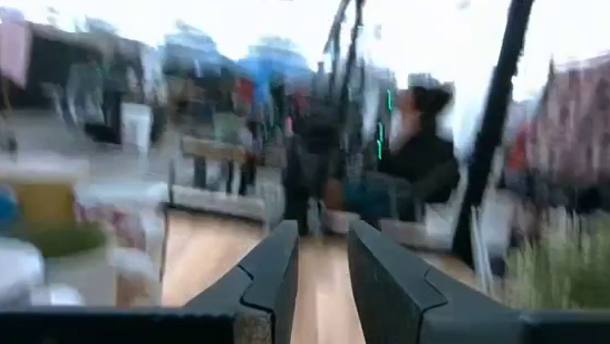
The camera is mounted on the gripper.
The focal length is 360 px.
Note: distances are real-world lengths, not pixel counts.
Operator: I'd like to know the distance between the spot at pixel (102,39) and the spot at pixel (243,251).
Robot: They're about 232 cm apart.
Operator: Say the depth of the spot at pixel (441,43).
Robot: Roughly 156 cm from the viewpoint.
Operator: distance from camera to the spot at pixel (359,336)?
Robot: The camera is 47 cm from the spot at pixel (359,336).
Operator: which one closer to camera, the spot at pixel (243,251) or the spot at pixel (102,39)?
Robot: The spot at pixel (243,251) is closer to the camera.
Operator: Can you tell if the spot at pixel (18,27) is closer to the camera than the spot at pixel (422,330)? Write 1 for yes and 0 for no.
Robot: 0
